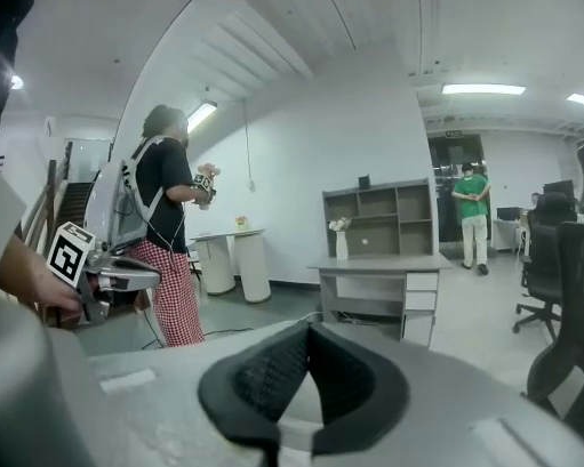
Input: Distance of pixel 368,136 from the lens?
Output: 1372 mm
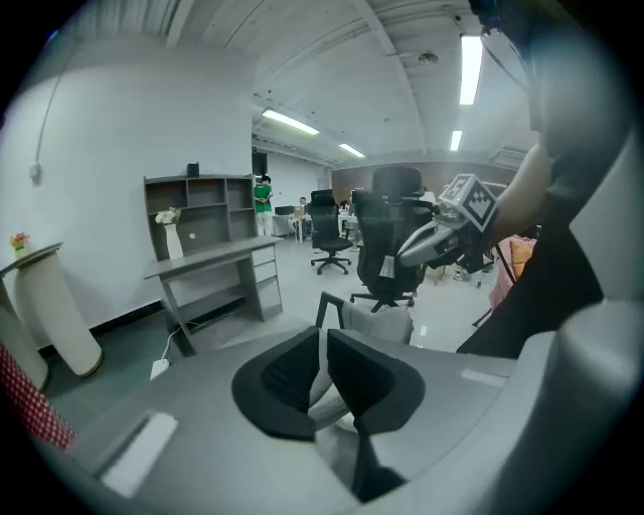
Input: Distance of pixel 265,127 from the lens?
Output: 2739 mm
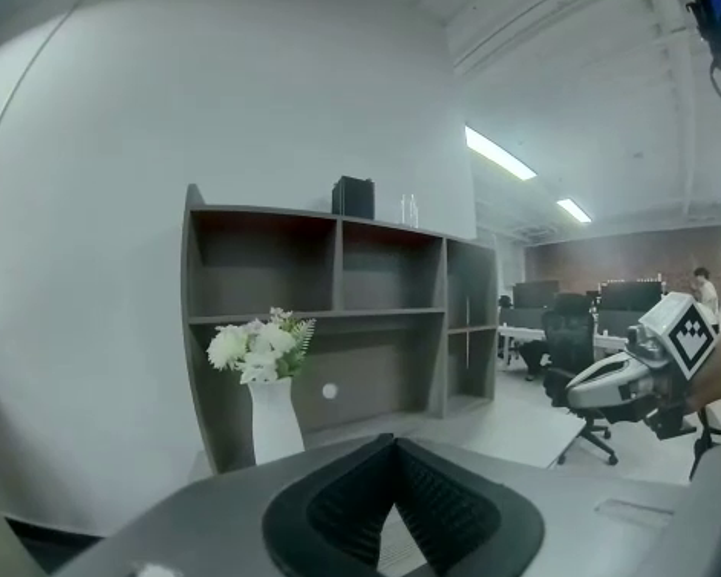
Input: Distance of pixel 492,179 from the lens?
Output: 3070 mm
